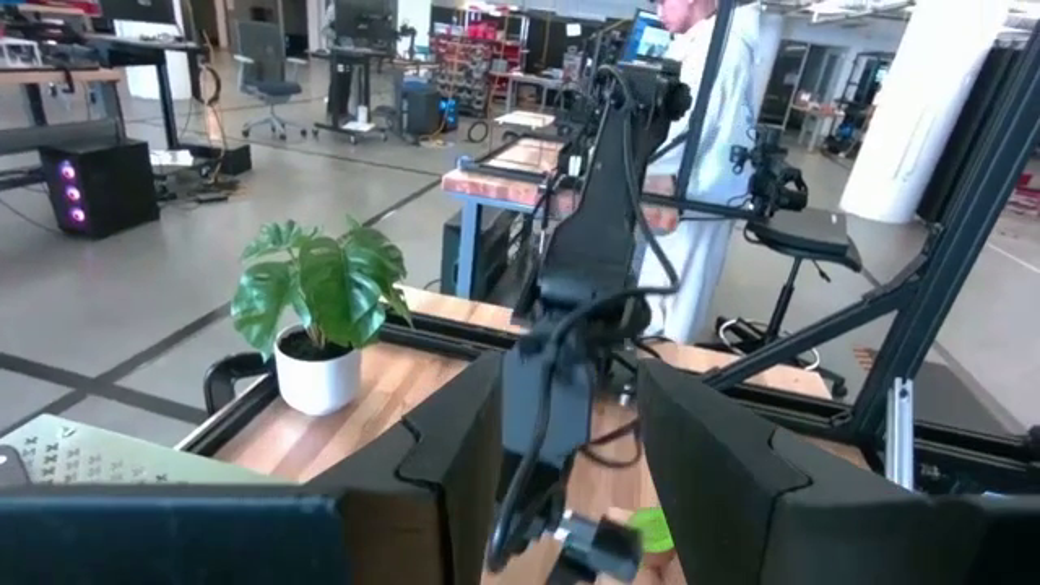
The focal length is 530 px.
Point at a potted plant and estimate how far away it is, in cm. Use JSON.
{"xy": [322, 275], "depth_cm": 50.1}
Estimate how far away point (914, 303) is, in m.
0.586
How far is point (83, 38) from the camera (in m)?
3.219
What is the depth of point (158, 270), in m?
2.773
